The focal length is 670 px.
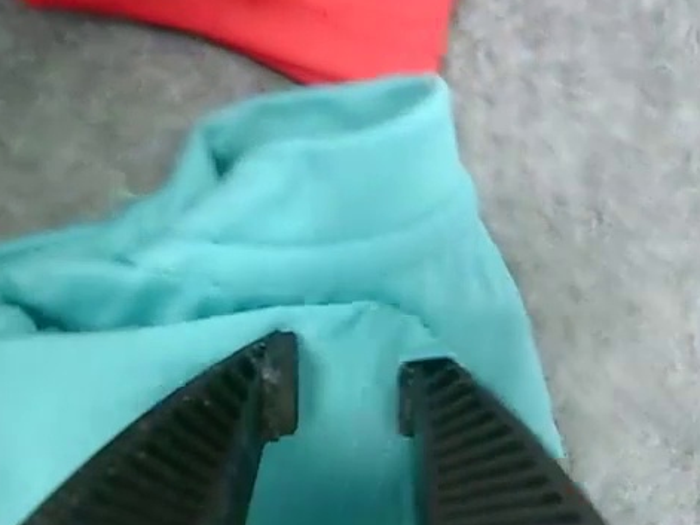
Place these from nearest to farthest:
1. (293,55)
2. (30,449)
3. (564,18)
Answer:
(30,449)
(293,55)
(564,18)

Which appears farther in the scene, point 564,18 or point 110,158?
point 564,18

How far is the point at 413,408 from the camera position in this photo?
4.32 inches

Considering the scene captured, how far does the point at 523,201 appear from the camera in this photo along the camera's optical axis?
0.535ft

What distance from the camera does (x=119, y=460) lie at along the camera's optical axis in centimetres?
9.3

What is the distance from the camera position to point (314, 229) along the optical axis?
0.390ft

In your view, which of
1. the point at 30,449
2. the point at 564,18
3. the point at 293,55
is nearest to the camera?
the point at 30,449

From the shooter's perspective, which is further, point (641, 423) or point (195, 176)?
point (641, 423)

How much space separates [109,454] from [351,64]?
85mm

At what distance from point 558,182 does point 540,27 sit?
0.037 metres

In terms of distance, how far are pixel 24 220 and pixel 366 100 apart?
0.233 feet

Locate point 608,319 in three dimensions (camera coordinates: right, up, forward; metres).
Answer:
(0.066, -0.014, 0.174)

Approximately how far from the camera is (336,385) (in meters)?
0.123

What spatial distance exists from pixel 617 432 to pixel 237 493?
0.388 feet

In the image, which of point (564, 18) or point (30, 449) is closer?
point (30, 449)

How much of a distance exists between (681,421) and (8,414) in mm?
164

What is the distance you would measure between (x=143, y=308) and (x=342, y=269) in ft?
0.118

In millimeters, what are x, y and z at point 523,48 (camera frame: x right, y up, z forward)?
(41, 51, 159)

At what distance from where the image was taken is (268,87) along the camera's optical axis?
0.142 meters

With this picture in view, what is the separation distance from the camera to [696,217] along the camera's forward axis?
179 mm

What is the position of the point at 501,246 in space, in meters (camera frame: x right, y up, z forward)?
(0.037, 0.004, 0.162)

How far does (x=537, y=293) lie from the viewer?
16.7cm

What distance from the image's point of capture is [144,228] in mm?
122
